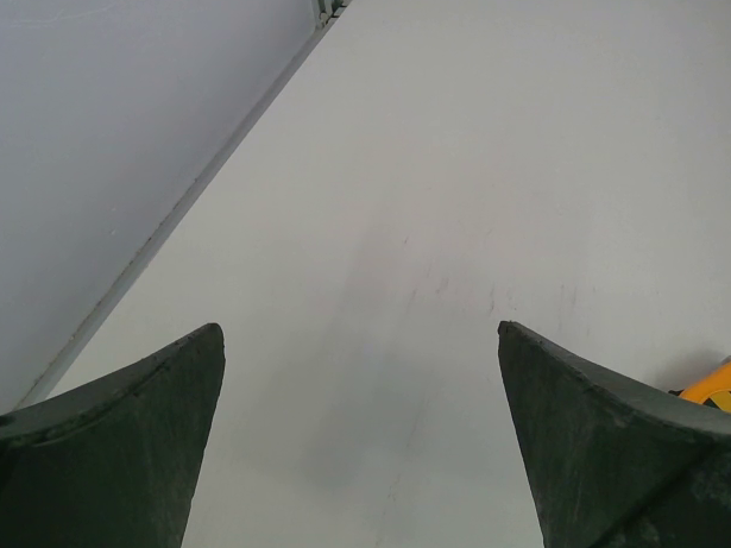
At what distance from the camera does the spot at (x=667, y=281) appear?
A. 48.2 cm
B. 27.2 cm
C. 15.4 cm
B. 27.2 cm
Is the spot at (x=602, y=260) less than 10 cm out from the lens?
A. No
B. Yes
A. No
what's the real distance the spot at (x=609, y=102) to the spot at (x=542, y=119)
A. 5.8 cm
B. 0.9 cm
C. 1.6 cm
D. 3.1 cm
A. 5.8 cm
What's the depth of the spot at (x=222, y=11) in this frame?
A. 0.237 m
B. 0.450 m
B. 0.450 m
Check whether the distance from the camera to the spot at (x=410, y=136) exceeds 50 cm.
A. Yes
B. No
B. No
